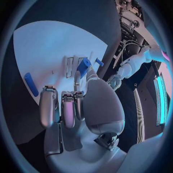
> Can you tell if the board near column 47, row 47 is closer to the camera than point column 67, row 48?
Yes.
> How far from point column 93, row 49 is the board near column 47, row 47 in centimetres? Round it.
~18 centimeters.
> Estimate the camera's range to point column 48, row 70. (in centimetres) Round it.
~10 centimeters.
> Does the gap between the lens and point column 100, row 42 exceed 32 centimeters?
No.
> For the log: distance between point column 100, row 42 and point column 72, row 80 in centimetres? Round it.
~20 centimeters.
